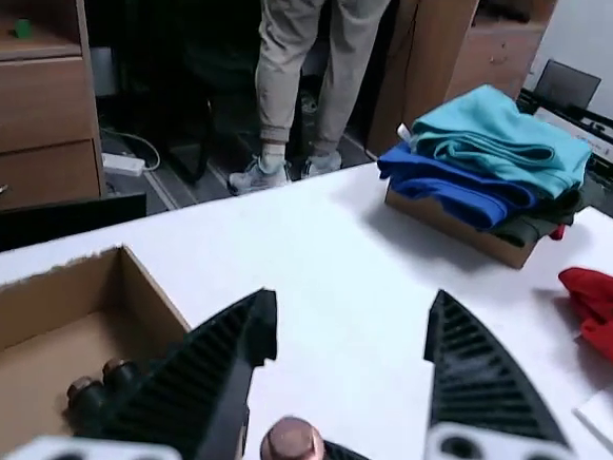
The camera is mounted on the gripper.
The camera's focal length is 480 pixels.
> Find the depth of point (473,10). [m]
1.35m
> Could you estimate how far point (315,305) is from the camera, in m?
0.37m
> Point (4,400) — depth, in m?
0.27m
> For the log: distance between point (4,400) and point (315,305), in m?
0.21m
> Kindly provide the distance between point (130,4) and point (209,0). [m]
0.23m
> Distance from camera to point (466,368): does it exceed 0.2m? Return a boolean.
false
